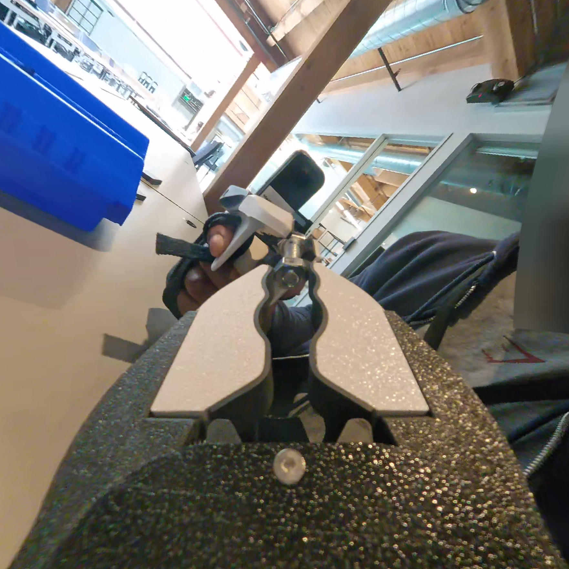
> Tell me the distance from the viewpoint to the point at [25, 25]. Give it in m.
3.31 m
> Tell me the distance from the viewpoint to the point at [437, 69]. Give it in m.
2.84 m
> Tell me the distance from the viewpoint to the point at [169, 14]. Give it in m.
4.56 m
